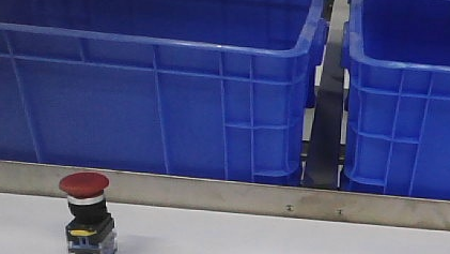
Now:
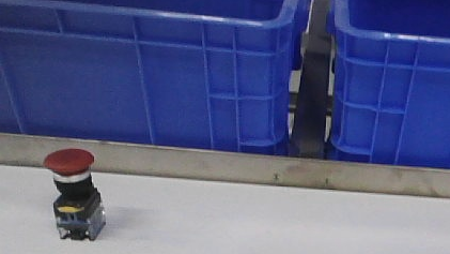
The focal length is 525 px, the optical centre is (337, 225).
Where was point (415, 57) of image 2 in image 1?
[429, 86]
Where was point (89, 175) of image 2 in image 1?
[103, 198]
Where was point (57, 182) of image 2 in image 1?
[71, 205]
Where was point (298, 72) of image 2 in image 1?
[312, 109]
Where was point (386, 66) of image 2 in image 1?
[400, 96]
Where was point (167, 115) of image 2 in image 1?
[182, 144]
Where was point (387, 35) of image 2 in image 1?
[401, 65]
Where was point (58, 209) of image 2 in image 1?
[70, 232]
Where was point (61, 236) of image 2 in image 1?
out of view
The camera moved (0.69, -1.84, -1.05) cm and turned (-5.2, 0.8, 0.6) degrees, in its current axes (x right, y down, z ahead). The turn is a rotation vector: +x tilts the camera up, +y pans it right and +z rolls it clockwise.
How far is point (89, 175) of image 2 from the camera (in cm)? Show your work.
In image 1: (103, 198)
Lens distortion: small
Corrected for the turn = (103, 198) rotated by (5.2, -0.8, -0.6) degrees = (92, 152)
Disparity in y = 152 - 175 = -23 px
Pixels from centre = 152 - 225 = -73 px
Depth = (focal length * move down - pixels from centre * move ahead) / disparity = (525 * (-1.84) - (-73) * (-1.05)) / (-23) = (-966 - 76.65) / (-23) = -1042.65 / (-23) = 45.3 cm
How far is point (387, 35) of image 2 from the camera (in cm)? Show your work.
In image 1: (401, 65)
Lens distortion: small
Corrected for the turn = (401, 65) rotated by (5.2, -0.8, -0.6) degrees = (394, 11)
Disparity in y = 11 - 35 = -24 px
Pixels from centre = 11 - 225 = -214 px
Depth = (focal length * move down - pixels from centre * move ahead) / disparity = (525 * (-1.84) - (-214) * (-1.05)) / (-24) = (-966 - 224.7) / (-24) = -1190.7 / (-24) = 49.6 cm
